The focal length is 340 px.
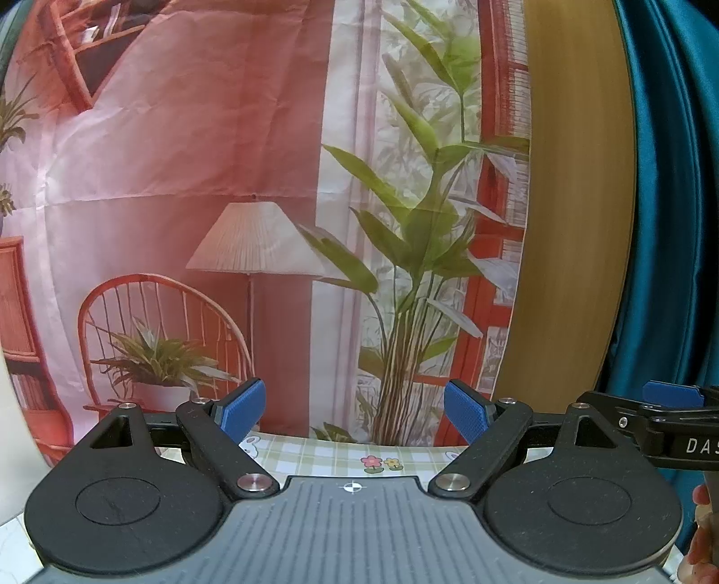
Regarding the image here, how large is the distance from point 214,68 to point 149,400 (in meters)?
0.70

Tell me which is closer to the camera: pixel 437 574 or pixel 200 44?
pixel 437 574

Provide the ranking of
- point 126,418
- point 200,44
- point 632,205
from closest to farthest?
point 126,418
point 200,44
point 632,205

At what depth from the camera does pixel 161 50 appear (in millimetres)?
407

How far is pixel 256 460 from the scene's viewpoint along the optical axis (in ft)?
1.91

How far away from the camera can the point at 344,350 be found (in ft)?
2.10

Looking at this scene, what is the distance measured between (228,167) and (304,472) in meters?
0.56

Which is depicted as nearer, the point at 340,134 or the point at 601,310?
the point at 340,134

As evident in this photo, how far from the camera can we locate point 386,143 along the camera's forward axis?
20.41 inches

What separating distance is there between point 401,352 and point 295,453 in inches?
11.57

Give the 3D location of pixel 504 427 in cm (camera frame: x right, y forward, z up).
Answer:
(4.1, 8.1, -3.4)

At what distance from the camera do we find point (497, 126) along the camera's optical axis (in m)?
0.52

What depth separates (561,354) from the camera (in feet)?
2.21

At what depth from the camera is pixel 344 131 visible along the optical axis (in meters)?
0.51

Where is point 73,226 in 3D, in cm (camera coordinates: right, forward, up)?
(-55.5, 48.0, 15.4)

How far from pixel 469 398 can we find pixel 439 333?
53.4cm

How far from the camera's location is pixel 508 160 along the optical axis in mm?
540

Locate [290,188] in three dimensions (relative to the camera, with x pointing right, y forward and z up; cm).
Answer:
(-10.4, 52.5, 19.0)

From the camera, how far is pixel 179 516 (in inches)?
1.80

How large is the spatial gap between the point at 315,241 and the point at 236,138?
0.741ft

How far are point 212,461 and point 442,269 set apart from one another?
1.874 ft

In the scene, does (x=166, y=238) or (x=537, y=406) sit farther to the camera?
(x=537, y=406)

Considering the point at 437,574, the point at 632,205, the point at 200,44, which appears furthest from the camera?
the point at 632,205
